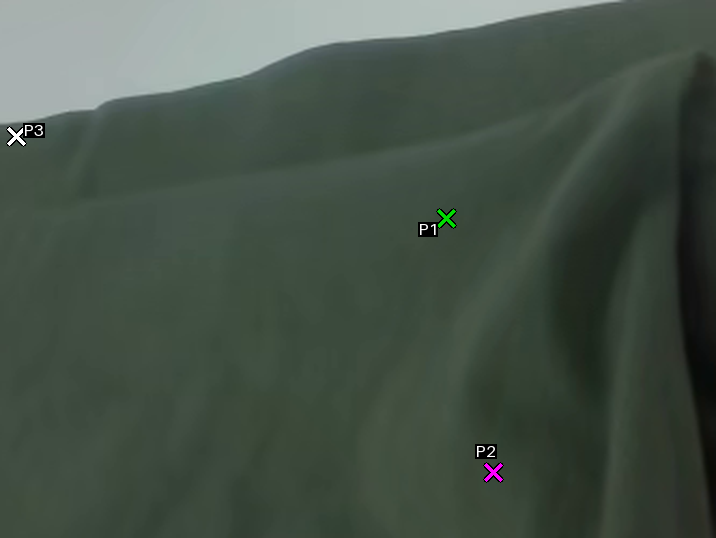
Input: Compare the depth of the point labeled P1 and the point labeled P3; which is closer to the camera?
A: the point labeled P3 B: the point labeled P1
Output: B
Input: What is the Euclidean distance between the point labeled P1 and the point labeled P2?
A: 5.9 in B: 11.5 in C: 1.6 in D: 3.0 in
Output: D
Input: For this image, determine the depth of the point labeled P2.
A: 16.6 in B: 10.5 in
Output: B
